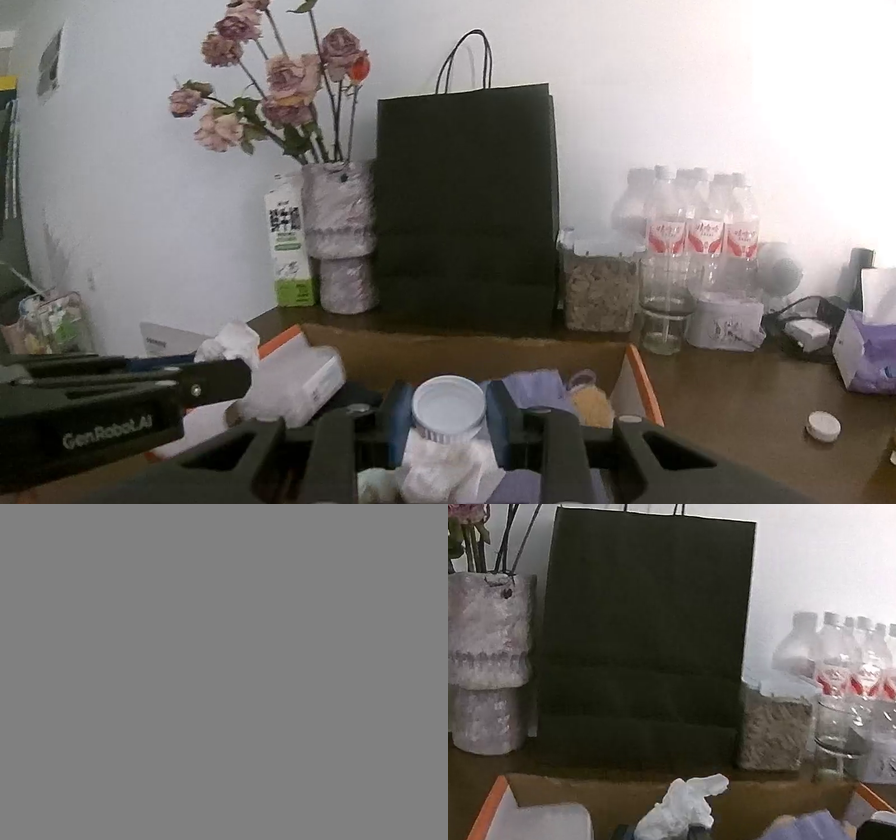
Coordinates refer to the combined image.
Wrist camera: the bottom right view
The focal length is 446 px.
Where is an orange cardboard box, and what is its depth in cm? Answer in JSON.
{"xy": [486, 816], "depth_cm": 29.4}
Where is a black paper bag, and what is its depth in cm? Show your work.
Location: (648, 650)
Edge pixels: (537, 635), (744, 651)
Size in the image = sqrt((744 - 537)^2 + (651 - 635)^2) = 208 px
Real size ≈ 25.9 cm
Depth = focal length * real size / size in the image = 446 * 25.9 / 208 = 55.5 cm
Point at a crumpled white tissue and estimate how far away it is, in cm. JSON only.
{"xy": [680, 810], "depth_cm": 14.8}
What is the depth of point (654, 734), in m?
0.574
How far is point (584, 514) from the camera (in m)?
0.506
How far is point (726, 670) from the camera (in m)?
0.552
